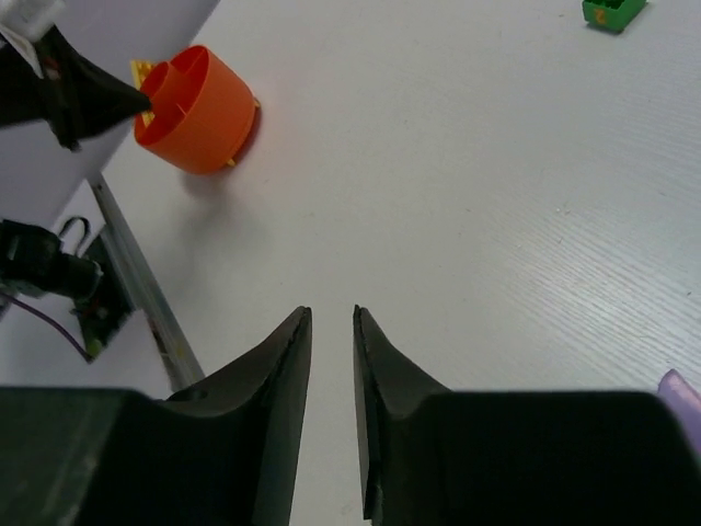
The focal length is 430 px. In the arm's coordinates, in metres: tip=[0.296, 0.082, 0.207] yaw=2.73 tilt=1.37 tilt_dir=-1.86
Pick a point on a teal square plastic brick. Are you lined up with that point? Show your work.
Teal square plastic brick: pixel (611, 15)
Where the gripper would land if lowered vertically: (485, 396)
Error right in the picture ≈ 0.140 m
Error up in the picture ≈ 0.269 m
Picture right, in the arm's axes = (cos(yaw), sin(yaw)) = (cos(2.73), sin(2.73)) = (-0.916, 0.400)
Picture up, in the arm's axes = (-sin(yaw), cos(yaw)) = (-0.400, -0.916)
Move = error right · picture right + error up · picture up = 0.140 · (-0.916, 0.400) + 0.269 · (-0.400, -0.916) = (-0.236, -0.190) m
New position = tip + move = (0.296, 0.082) + (-0.236, -0.190) = (0.060, -0.108) m
Length of the move = √((-0.236)² + (-0.190)²) = 0.303 m
Lined up (within 0.02 m)? 0.303 ≥ 0.02, so no
